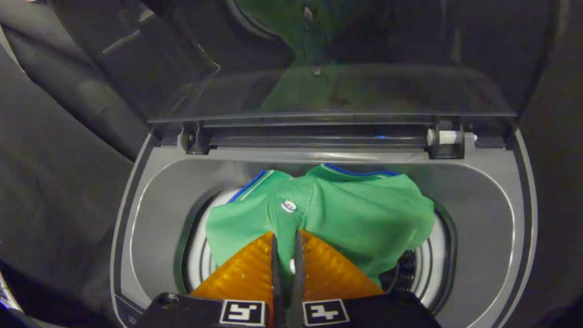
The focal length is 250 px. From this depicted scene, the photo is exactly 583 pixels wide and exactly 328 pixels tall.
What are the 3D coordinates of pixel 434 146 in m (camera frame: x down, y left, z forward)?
(-0.012, -0.109, 0.164)

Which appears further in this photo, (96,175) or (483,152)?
(96,175)

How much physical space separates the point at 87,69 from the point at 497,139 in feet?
3.19

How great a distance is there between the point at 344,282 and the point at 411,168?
121 millimetres

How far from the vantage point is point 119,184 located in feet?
2.89

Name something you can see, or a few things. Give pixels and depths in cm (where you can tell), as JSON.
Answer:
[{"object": "white button", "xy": [289, 206]}, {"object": "grey top-loading washing machine", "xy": [150, 218], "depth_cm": 24.2}]

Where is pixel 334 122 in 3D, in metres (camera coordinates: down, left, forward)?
(-0.037, -0.034, 0.190)

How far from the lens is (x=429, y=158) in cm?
16.8

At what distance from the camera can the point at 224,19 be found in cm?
12.9

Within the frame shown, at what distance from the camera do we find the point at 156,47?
151mm

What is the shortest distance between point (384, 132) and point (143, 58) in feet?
0.71

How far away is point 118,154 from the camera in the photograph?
0.84 meters

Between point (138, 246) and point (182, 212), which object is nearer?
point (138, 246)

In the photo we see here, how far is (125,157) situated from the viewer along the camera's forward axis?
0.88 meters

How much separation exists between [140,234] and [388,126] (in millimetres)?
278

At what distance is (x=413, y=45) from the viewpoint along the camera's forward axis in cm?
12.5

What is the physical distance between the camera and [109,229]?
2.837 feet
